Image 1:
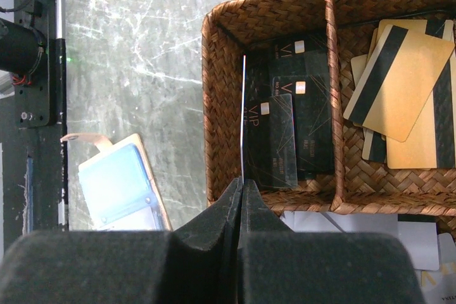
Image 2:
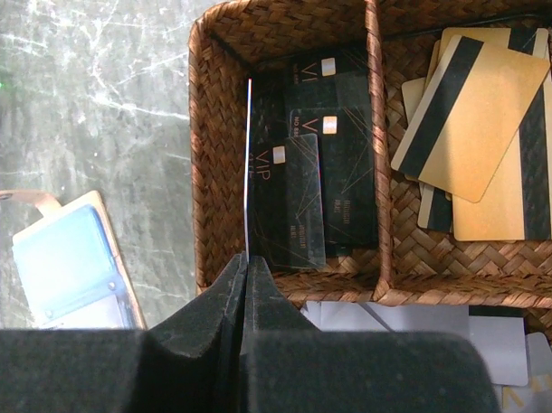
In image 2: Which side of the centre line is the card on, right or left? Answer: Right.
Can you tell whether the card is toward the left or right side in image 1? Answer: Right.
